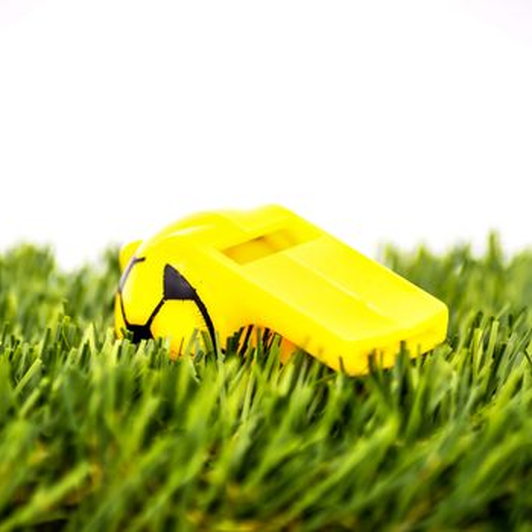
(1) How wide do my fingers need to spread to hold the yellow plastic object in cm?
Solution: The yellow plastic object: about 1.8 centimeters.
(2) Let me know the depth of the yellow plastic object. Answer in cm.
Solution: Close to 18.6 centimeters.
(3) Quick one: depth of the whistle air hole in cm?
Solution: Maybe 20.4 centimeters.
